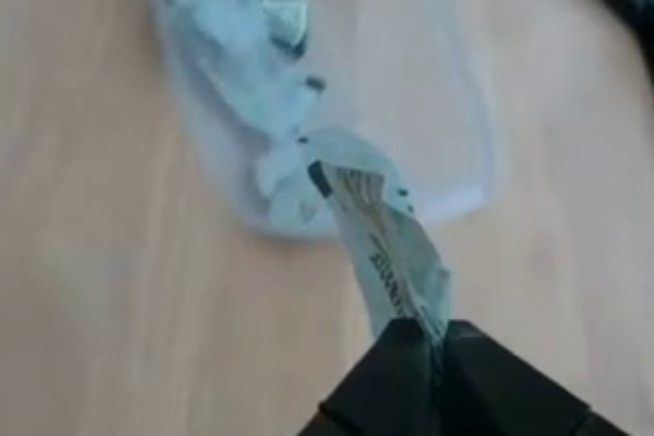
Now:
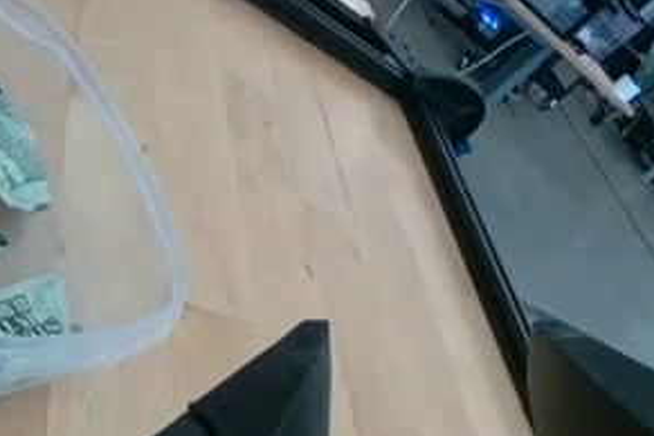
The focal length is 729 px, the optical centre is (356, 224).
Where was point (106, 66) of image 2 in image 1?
out of view
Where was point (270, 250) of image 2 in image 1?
[520, 157]
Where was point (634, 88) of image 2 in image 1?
out of view
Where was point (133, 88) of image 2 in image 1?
out of view
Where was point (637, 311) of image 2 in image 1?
out of view
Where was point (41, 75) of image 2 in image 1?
out of view
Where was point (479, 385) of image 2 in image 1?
out of view
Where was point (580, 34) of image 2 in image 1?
out of view
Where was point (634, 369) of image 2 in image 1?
on the gripper
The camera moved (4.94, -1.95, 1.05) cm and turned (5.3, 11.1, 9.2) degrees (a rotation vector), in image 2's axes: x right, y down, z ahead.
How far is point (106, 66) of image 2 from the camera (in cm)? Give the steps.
In image 1: out of view, so can't triangulate
Estimated depth ≈ 35.8 cm
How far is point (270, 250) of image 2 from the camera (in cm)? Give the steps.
In image 1: (520, 157)
Lens distortion: small
With the camera's turn undone = (520, 157) rotated by (-5.3, -11.1, -9.2) degrees = (369, 212)
Parallax in x = 369 - 270 = 99 px
Pixels from centre = 369 - 356 = 13 px
Depth = (focal length × move right - pixels from centre × move ahead) / parallax = (729 × 4.94 - 13 × 1.05) / 99 = (3601.26 - 13.65) / 99 = 3587.61 / 99 = 36.2 cm
